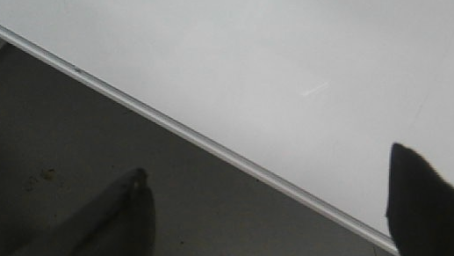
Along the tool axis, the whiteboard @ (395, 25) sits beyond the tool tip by 24.7 cm.
